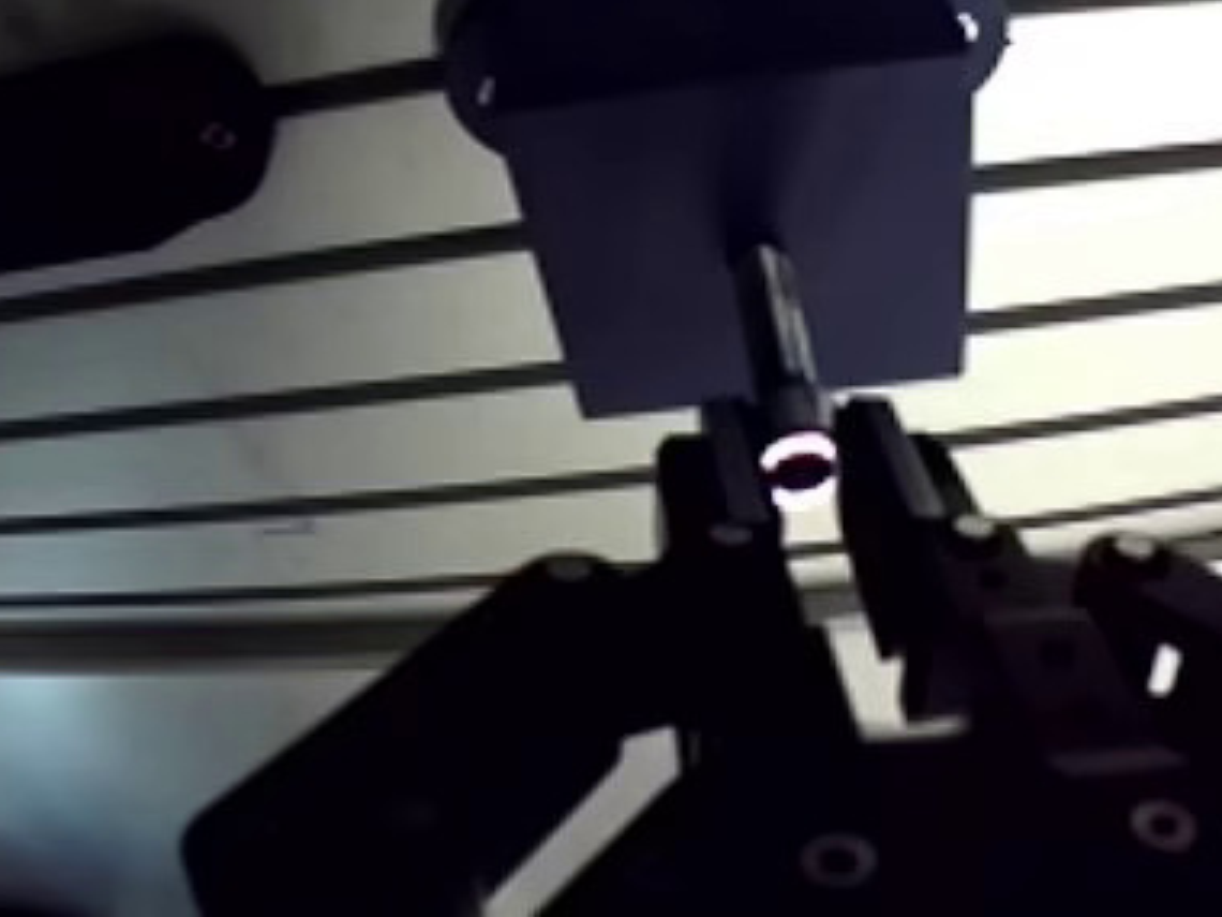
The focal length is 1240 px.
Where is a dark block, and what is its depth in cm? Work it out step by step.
Pixel: (718, 59)
Edges: (506, 165), (969, 110)
Span in pixels = sqrt((969 - 506)^2 + (165 - 110)^2) = 466 px
Actual span: about 7.3 cm
Distance = focal length * actual span / span in pixels = 1240 * 7.3 / 466 = 19.4 cm
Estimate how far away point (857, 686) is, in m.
0.444
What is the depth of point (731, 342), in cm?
22.2
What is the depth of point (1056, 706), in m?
0.098
